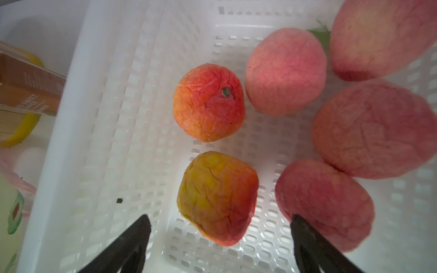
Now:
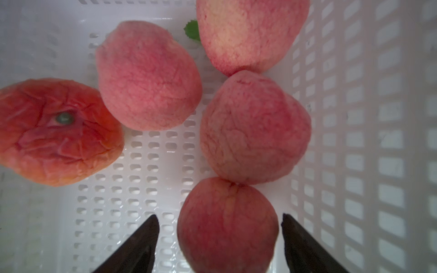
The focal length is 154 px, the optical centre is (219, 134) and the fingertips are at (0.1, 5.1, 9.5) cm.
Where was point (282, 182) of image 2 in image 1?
[381, 181]
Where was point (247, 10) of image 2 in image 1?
[398, 23]
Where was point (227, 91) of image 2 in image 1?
[367, 91]
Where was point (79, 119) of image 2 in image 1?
[232, 95]
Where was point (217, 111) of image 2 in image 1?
[351, 105]
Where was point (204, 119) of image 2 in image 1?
[330, 110]
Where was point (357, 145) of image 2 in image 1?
out of view
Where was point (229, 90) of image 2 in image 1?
[370, 91]
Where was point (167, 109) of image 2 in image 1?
[306, 96]
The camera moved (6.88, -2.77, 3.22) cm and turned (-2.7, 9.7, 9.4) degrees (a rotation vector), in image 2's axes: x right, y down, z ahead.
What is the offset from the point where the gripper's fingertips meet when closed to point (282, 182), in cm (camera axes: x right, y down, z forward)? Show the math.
Same point in image 1: (381, 181)
Lens distortion: small
Corrected for the turn = (381, 181) rotated by (2.7, -9.7, -9.4) degrees = (337, 146)
Disparity in x = 337 - 282 = 55 px
Pixels from centre = 337 - 219 = 118 px
Depth = (focal length * move right - pixels from centre * move ahead) / disparity = (154 * 6.88 - 118 * 3.22) / 55 = (1059.52 - 379.96) / 55 = 679.56 / 55 = 12.4 cm
Right of the camera ≈ 5.1 cm
Down from the camera ≈ 3.6 cm
Offset = (right, down, depth) - fingertips = (5.1, 3.6, 12.4) - (0.1, 5.1, 9.5) = (5.0, -1.5, 2.9) cm
Between the fingers? no
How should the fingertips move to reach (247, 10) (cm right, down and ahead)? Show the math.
Same point in image 1: (398, 23)
Lens distortion: small
Corrected for the turn = (398, 23) rotated by (2.7, -9.7, -9.4) degrees = (334, 7)
Disparity in x = 334 - 247 = 87 px
Pixels from centre = 334 - 219 = 115 px
Depth = (focal length * move right - pixels from centre * move ahead) / disparity = (154 * 6.88 - 115 * 3.22) / 87 = (1059.52 - 370.3) / 87 = 689.22 / 87 = 7.9 cm
Right of the camera ≈ 1.5 cm
Down from the camera ≈ -6.0 cm
Offset = (right, down, depth) - fingertips = (1.5, -6.0, 7.9) - (0.1, 5.1, 9.5) = (1.4, -11.1, -1.6) cm
Between the fingers? no
